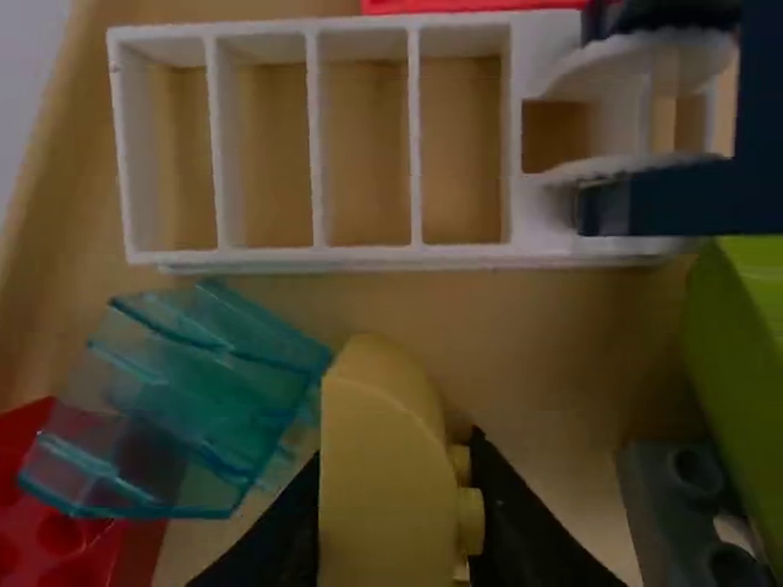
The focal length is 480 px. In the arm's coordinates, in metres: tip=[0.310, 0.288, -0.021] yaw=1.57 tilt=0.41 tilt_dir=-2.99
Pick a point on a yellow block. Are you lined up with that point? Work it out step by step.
Yellow block: at (385, 483)
Spot straight below the gripper: (404, 471)
Offset right in the picture ~ -0.001 m
Offset up in the picture ~ 0.009 m, ignoring height (the point only appears below the landing spot because of the viewpoint)
Picture right, in the arm's axes = (cos(yaw), sin(yaw)) = (cos(1.57), sin(1.57)) = (0.001, 1.000)
Picture up, in the arm's axes = (-sin(yaw), cos(yaw)) = (-1.000, 0.001)
Move = offset right * picture right + offset up * picture up = -0.001 * (0.001, 1.000) + 0.009 * (-1.000, 0.001) = (-0.009, -0.001) m
New position = tip + move = (0.310, 0.288) + (-0.009, -0.001) = (0.301, 0.287) m
Distance to move = sqrt((-0.009)**2 + (-0.001)**2) = 0.009 m
Lined up (within 0.02 m)? 0.009 < 0.02, so yes
